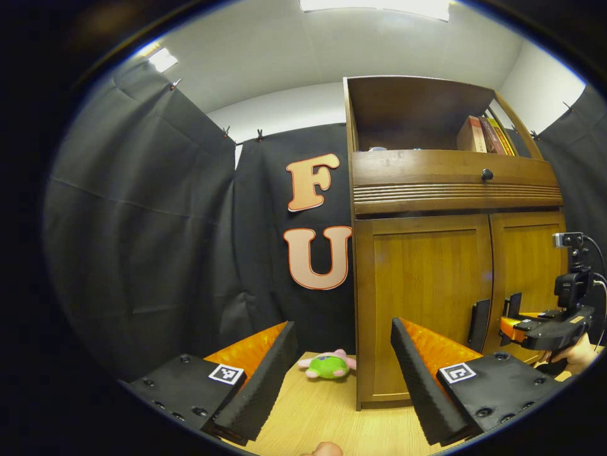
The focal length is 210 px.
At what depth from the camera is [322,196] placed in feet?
3.154

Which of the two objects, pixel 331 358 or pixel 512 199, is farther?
pixel 331 358

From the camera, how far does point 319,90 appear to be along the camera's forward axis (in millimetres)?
1683

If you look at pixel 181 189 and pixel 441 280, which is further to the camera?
pixel 181 189

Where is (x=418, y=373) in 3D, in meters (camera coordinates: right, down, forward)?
(0.050, 0.081, 0.061)

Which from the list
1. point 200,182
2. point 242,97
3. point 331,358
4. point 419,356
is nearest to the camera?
point 419,356

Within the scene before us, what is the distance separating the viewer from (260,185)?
1.088 m

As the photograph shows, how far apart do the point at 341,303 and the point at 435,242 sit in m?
0.662

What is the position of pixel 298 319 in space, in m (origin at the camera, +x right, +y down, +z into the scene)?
(-0.041, 0.517, 0.923)

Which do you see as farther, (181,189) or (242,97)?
(242,97)

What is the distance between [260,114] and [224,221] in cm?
166.5

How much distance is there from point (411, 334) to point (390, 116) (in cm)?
90.1

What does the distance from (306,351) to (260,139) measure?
1.466 m

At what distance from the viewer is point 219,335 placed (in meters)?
0.725

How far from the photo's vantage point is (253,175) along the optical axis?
1.106 m

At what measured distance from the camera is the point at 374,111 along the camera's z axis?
67.7cm

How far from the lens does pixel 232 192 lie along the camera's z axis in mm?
1072

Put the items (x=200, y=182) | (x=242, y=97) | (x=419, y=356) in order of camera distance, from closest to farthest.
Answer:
(x=419, y=356)
(x=200, y=182)
(x=242, y=97)

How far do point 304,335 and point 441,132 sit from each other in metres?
1.333

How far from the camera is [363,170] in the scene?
37.2 centimetres

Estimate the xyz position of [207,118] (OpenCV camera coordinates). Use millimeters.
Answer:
(-588, -701, 911)

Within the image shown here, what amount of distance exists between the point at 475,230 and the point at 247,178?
1.097 m

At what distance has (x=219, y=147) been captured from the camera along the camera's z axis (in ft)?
3.384
